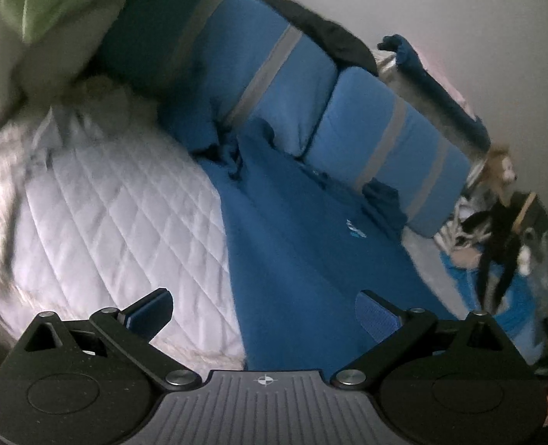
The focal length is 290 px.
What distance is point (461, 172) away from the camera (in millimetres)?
826

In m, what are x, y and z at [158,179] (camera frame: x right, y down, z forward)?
(-0.162, -0.061, 0.376)

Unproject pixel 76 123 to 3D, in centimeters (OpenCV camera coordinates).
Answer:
(-29.0, -14.7, 32.9)

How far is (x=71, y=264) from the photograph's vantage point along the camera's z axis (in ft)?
0.710

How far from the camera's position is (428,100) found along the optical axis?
0.782 meters

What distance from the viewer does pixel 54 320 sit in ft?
0.235

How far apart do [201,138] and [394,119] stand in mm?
551

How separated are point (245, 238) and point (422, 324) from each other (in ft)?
0.931

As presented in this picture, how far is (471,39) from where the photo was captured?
79.0cm

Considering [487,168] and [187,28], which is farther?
[487,168]

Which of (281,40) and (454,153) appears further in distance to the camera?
(454,153)

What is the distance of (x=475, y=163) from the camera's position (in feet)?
3.049

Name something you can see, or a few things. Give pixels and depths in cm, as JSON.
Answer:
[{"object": "dark garment", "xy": [317, 33], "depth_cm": 60.1}, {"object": "blue shirt", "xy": [306, 231], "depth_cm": 47.7}, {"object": "white quilted bedspread", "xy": [112, 208], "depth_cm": 28.8}]

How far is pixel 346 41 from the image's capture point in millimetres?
681

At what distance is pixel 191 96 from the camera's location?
1.827ft

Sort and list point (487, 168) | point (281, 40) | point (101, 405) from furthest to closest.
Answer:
point (487, 168), point (281, 40), point (101, 405)

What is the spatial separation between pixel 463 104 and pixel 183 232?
96.8 centimetres

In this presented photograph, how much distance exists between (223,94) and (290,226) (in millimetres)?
334
